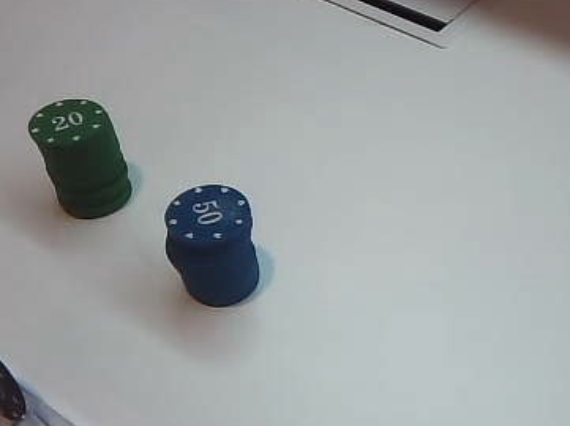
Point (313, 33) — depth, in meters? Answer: Point (313, 33) sits about 0.535 meters away.
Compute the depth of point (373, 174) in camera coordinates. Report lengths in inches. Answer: The depth is 16.8 inches.
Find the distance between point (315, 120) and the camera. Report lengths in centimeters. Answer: Around 46.6 centimeters.
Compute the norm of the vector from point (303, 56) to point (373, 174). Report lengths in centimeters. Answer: Somewhere around 13.0 centimeters.
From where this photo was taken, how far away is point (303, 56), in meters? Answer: Approximately 0.516 meters.
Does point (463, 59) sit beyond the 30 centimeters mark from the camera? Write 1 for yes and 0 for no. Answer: 1
